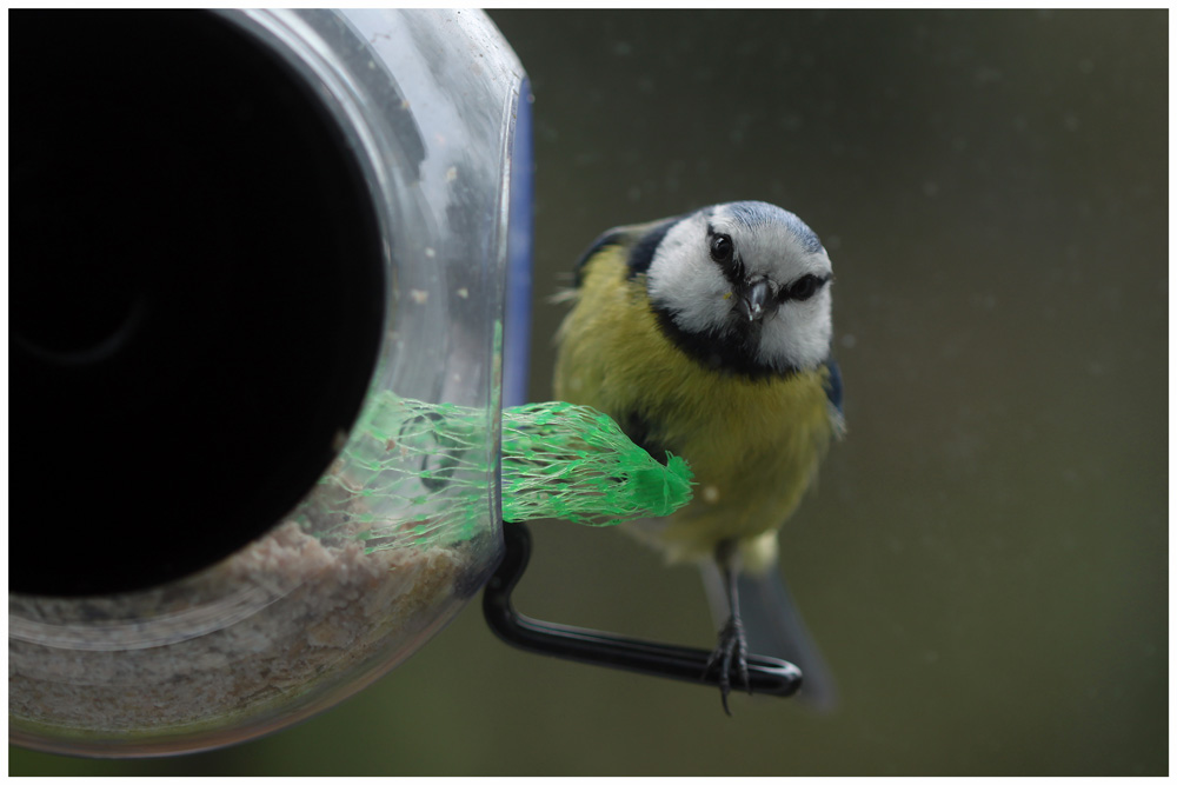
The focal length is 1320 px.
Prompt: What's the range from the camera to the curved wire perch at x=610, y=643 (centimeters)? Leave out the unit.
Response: 20.4

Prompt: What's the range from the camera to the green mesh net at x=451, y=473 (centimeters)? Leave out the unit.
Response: 17.4

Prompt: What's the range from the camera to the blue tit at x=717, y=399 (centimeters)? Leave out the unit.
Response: 20.0

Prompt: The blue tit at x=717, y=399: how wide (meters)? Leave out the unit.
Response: 0.043

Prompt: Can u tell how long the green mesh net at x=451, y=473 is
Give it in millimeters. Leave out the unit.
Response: 48

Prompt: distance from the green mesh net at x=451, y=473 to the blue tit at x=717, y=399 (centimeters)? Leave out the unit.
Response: 4.6

